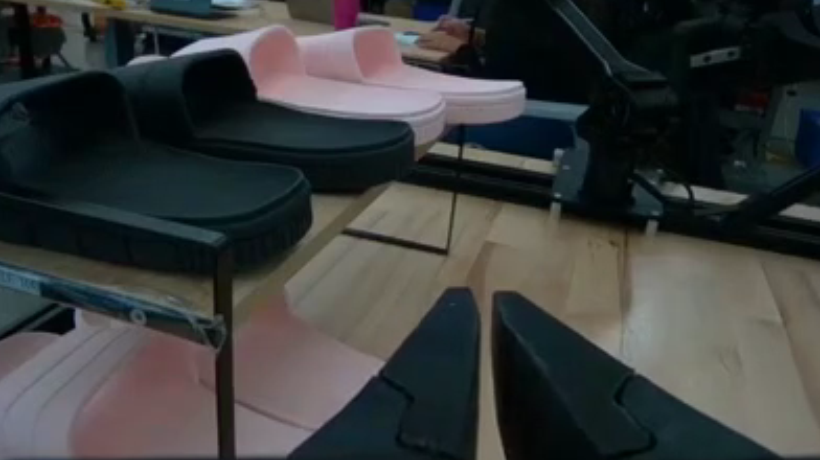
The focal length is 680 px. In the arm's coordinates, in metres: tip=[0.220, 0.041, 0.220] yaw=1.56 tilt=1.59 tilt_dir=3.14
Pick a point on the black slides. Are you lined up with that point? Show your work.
Black slides: at (86, 172)
Going straight down, the gripper lands: below the picture
Offset right in the picture ≈ -0.158 m
Offset up in the picture ≈ 0.195 m
Picture right, in the arm's axes = (cos(yaw), sin(yaw)) = (cos(1.56), sin(1.56)) = (0.011, 1.000)
Picture up, in the arm's axes = (-sin(yaw), cos(yaw)) = (-1.000, 0.011)
Move = offset right · picture right + offset up · picture up = -0.158 · (0.011, 1.000) + 0.195 · (-1.000, 0.011) = (-0.197, -0.156) m
New position = tip + move = (0.220, 0.041) + (-0.197, -0.156) = (0.023, -0.115) m
Length of the move = √((-0.197)² + (-0.156)²) = 0.251 m
Lined up (within 0.02 m)? 0.251 ≥ 0.02, so no
